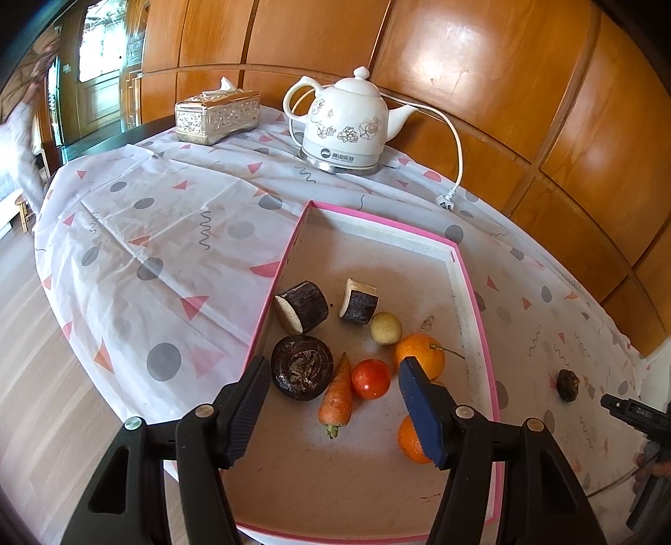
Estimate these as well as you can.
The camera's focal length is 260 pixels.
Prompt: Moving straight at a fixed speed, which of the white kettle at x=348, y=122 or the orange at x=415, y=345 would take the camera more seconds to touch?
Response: the white kettle

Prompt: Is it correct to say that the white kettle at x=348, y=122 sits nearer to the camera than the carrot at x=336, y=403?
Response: no

